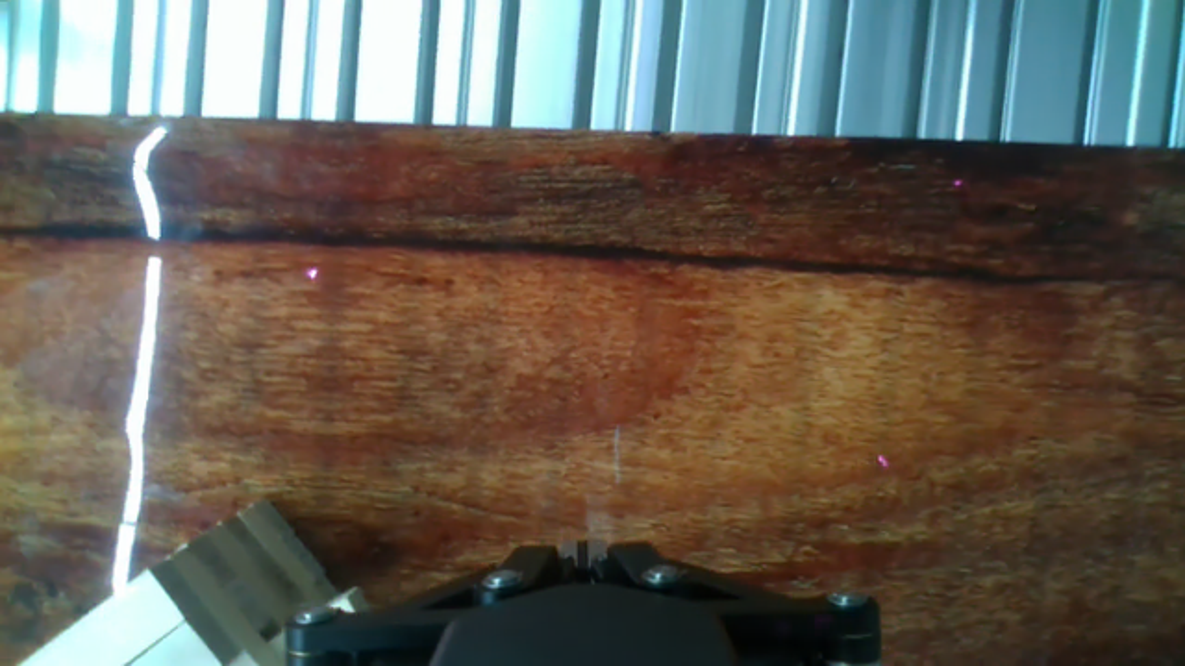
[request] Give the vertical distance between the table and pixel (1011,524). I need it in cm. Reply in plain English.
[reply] It's 0.0 cm up.
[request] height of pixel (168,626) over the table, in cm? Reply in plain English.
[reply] Its height is 10.2 cm.
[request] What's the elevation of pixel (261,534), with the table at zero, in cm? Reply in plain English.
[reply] It's 2.5 cm up.
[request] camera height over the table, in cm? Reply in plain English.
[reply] The camera is at 41.7 cm.
